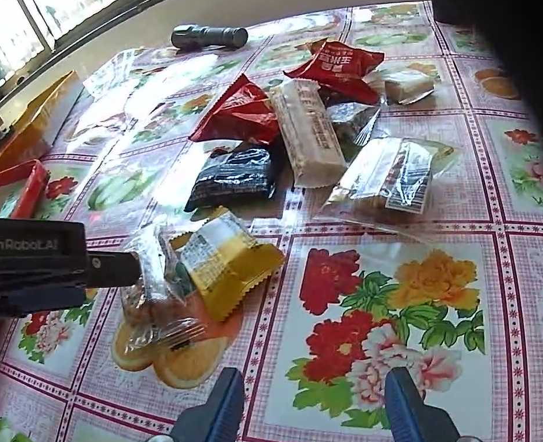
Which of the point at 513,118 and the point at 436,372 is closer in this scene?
the point at 436,372

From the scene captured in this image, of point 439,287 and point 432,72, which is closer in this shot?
point 439,287

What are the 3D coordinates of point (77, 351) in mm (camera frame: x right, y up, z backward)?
(-132, -79, -203)

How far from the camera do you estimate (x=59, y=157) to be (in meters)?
0.383

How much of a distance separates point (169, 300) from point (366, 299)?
0.342ft

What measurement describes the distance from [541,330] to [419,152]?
110 mm

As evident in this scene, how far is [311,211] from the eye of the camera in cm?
21.4

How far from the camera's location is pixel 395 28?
1.335ft

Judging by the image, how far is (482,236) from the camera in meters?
0.163

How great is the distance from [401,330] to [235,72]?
38.3 cm

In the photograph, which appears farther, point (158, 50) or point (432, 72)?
point (158, 50)

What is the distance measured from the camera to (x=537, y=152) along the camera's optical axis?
19.1 cm

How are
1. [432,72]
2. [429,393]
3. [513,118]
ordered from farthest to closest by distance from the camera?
[432,72] → [513,118] → [429,393]

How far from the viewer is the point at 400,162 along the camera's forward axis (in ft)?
0.591

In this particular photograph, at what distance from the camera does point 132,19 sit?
1.148 m

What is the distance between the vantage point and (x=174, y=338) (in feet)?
0.580

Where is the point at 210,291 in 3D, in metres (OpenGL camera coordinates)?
(-0.032, -0.035, -0.182)

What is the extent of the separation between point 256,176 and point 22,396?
0.763 ft

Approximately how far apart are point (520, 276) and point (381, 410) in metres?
0.093

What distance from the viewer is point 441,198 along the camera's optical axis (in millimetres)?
189

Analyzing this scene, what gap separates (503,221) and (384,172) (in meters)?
0.071

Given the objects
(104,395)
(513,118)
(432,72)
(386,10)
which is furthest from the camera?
(386,10)

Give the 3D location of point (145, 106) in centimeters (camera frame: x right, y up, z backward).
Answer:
(-16.5, 15.3, -43.4)
